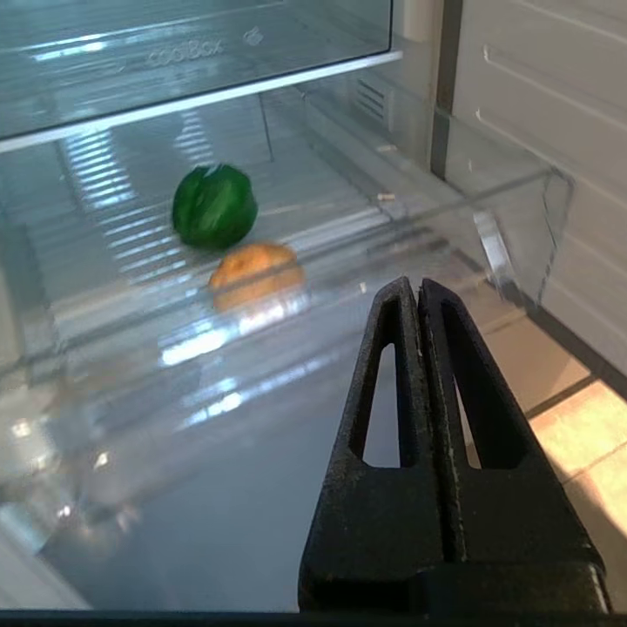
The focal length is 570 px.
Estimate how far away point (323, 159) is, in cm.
69.4
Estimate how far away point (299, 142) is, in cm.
71.3
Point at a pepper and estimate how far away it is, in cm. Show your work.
Position in the image: (213, 198)
Endpoints: (172, 206), (256, 206)
Apparent size = 256 - 172 = 84 px
Physical size: about 8.2 cm
Depth = focal length * physical size / apparent size = 570 * 8.2 / 84 = 55.6 cm
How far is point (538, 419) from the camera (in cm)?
136.6
